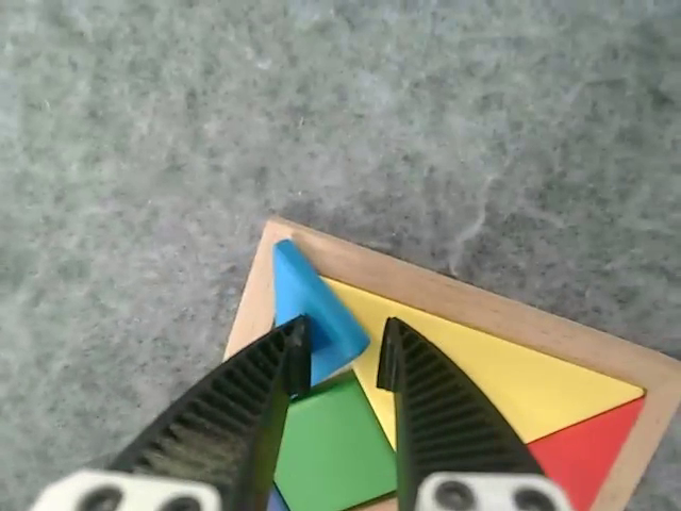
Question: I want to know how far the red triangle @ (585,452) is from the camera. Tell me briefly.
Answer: 135 mm, roughly.

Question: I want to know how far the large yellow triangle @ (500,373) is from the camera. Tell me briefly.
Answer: Close to 134 mm.

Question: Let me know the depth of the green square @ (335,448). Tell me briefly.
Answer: It's roughly 143 mm from the lens.

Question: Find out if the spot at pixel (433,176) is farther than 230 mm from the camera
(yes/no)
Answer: No

